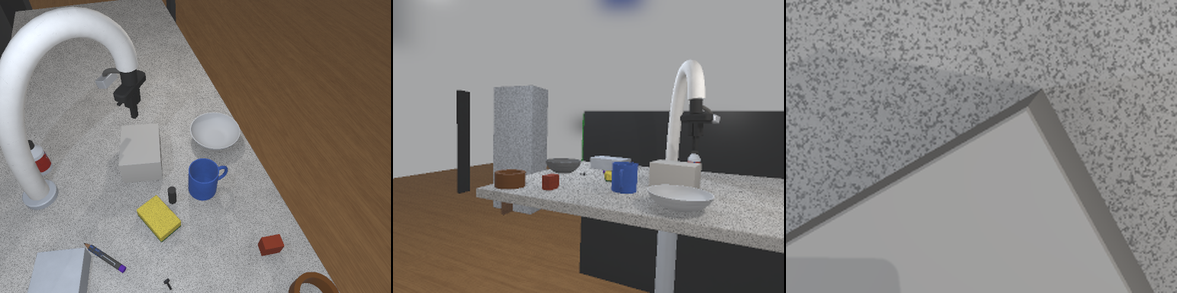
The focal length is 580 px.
Point (1174, 53) has a depth from the camera of 22.5 cm.
Looking through the camera, point (807, 5) is about 24.3 cm away.
Point (1174, 53) and point (831, 75) sit about 13.5 cm from each other.
The range from the camera to point (831, 75) is 24.6 cm.
Comparing point (952, 184) and point (840, 126), the smaller distance from the camera belongs to point (952, 184).
Along the camera's viewing axis, point (1044, 38) is 23.2 cm out.
The real-world distance between point (1044, 38) and point (840, 126) is approximately 9.0 cm.
The Euclidean distance from point (807, 5) to point (952, 184) measures 12.4 cm.
